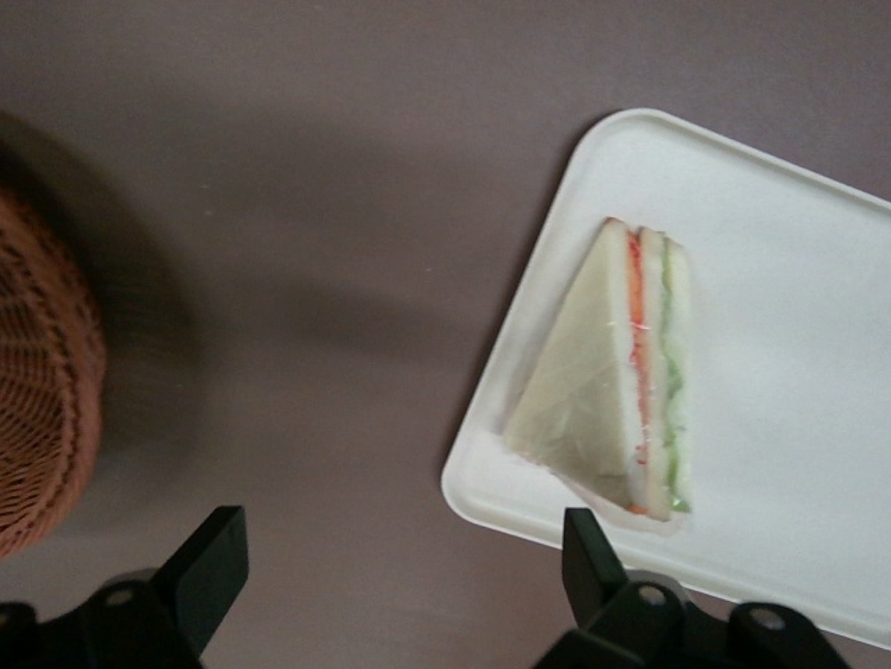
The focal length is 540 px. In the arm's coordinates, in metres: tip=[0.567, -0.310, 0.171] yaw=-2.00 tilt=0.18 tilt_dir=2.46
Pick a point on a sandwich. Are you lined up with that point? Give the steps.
Sandwich: at (620, 385)
Spot straight below the gripper: (440, 333)
Gap right in the picture ≈ 0.088 m
Gap up in the picture ≈ 0.001 m
Picture right, in the arm's axes = (cos(yaw), sin(yaw)) = (cos(-2.00), sin(-2.00)) = (-0.416, -0.909)
Picture up, in the arm's axes = (-sin(yaw), cos(yaw)) = (0.909, -0.416)
Move = gap right × picture right + gap up × picture up = 0.088 × (-0.416, -0.909) + 0.001 × (0.909, -0.416) = (-0.036, -0.080) m
New position = tip + move = (0.567, -0.310) + (-0.036, -0.080) = (0.531, -0.390) m
Length of the move = √((-0.036)² + (-0.080)²) = 0.088 m
Lined up (within 0.02 m)? 0.088 ≥ 0.02, so no
